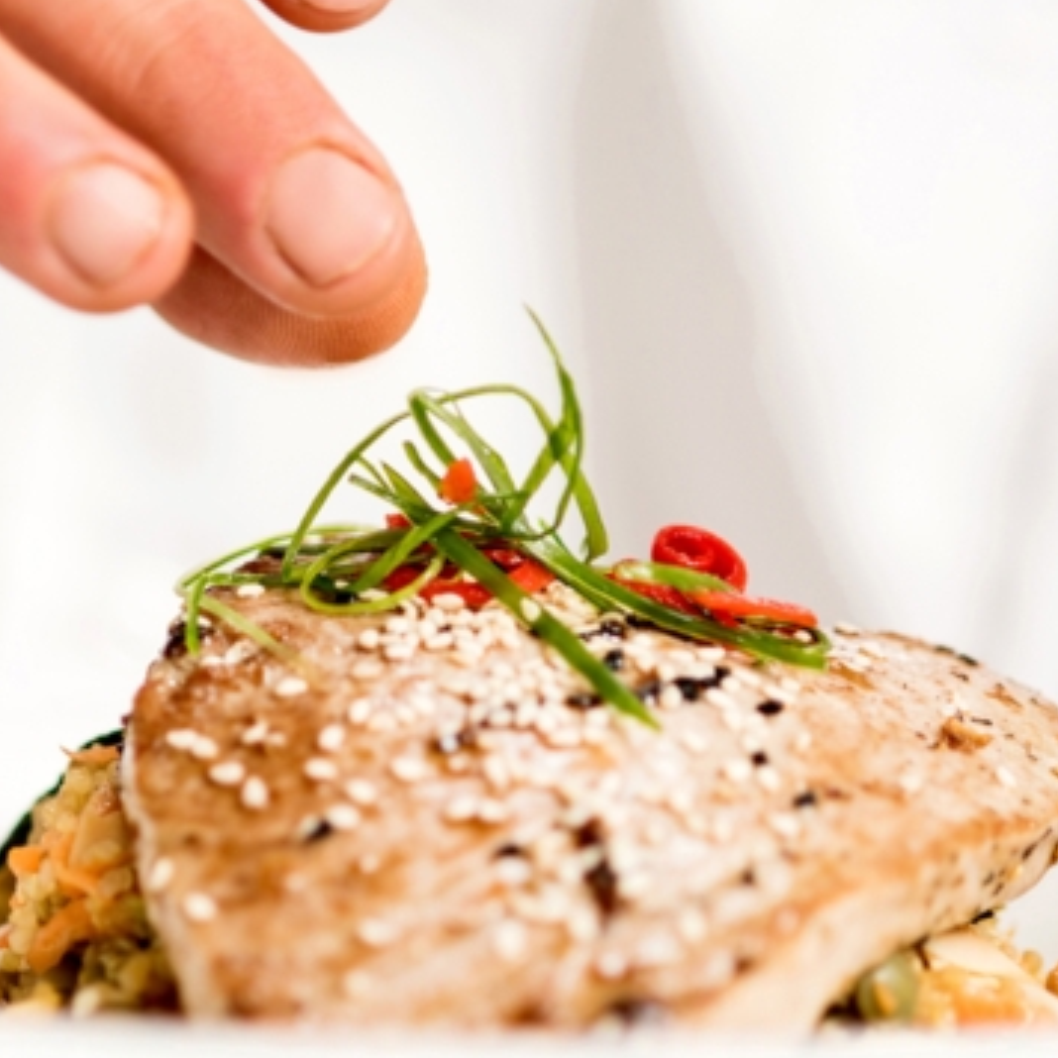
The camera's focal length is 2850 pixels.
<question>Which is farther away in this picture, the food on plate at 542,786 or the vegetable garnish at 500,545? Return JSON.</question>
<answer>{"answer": "vegetable garnish"}</answer>
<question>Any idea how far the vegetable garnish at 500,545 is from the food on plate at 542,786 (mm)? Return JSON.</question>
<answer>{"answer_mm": 51}</answer>
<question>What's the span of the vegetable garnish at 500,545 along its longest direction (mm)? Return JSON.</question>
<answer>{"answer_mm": 63}</answer>
